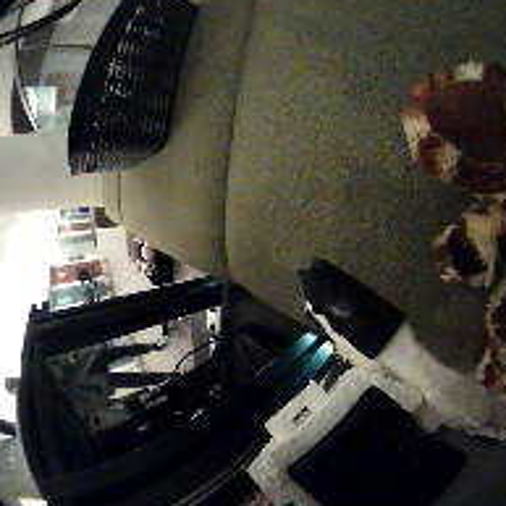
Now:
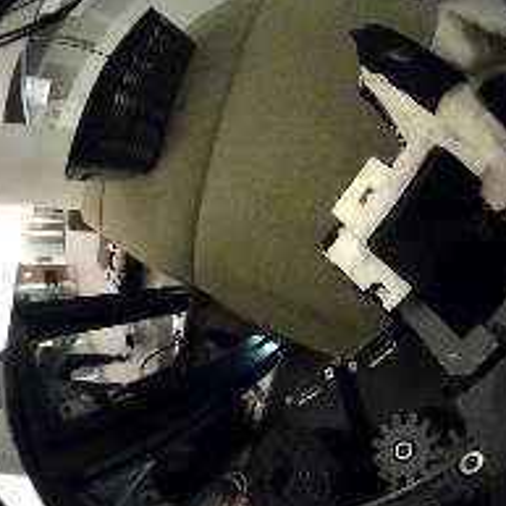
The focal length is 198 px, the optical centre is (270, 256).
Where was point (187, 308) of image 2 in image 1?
[221, 302]
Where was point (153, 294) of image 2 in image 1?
[184, 287]
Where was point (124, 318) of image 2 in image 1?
[150, 321]
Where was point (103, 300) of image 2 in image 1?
[129, 300]
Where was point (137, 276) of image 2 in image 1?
[168, 267]
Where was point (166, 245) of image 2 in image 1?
[191, 234]
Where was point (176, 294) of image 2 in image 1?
[209, 287]
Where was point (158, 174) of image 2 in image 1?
[173, 151]
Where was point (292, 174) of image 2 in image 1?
[364, 118]
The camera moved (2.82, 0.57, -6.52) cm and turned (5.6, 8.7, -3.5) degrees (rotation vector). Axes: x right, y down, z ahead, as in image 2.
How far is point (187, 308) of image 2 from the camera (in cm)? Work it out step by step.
Same point in image 1: (221, 302)
Lens distortion: too large to triangulate
Depth: about 43.7 cm
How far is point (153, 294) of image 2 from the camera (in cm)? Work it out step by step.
Same point in image 1: (184, 287)
Lens distortion: too large to triangulate
Depth: about 36.9 cm
